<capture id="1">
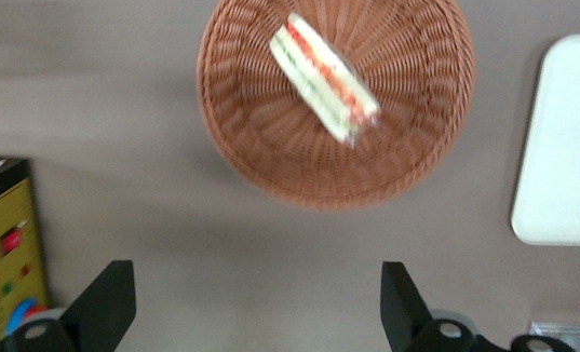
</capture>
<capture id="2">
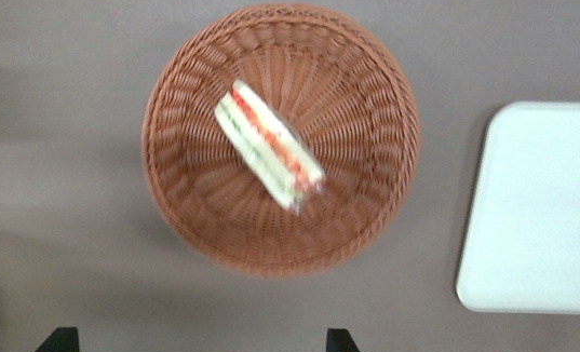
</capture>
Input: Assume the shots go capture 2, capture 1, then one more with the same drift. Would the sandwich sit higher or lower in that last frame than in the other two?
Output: higher
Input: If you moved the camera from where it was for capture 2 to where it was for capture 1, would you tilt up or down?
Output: down
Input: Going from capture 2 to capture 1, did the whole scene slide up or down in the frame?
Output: up
